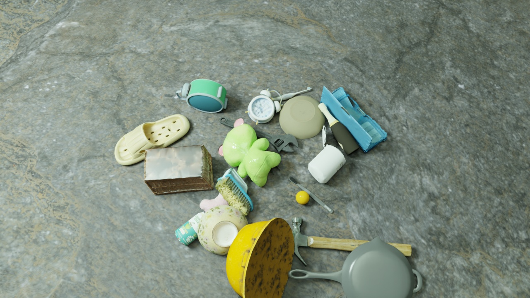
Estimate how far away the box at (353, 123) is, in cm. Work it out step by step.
Edges: (324, 86), (376, 145)
True size ≈ 24.4 cm
Apparent size = √((376 − 324)² + (145 − 86)²) = 79 px
Focal length ≈ 380 px
Depth = focal length × true size ÷ apparent size = 380 × 24.4 ÷ 79 = 117.4 cm
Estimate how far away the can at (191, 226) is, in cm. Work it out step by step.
Edges: (175, 235), (204, 212)
True size ≈ 10.7 cm
Apparent size = √((204 − 175)² + (235 − 212)²) = 37 px
Depth = focal length × true size ÷ apparent size = 380 × 10.7 ÷ 37 = 109.9 cm
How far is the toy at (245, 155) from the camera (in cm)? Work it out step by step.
Edges: (226, 135), (269, 171)
True size ≈ 17.1 cm
Apparent size = √((269 − 226)² + (171 − 135)²) = 56 px
Depth = focal length × true size ÷ apparent size = 380 × 17.1 ÷ 56 = 116.0 cm
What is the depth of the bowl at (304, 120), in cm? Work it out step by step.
Edges: (279, 117), (325, 117)
True size ≈ 14.8 cm
Apparent size = 325 − 279 = 46 px
Depth = focal length × true size ÷ apparent size = 380 × 14.8 ÷ 46 = 122.3 cm
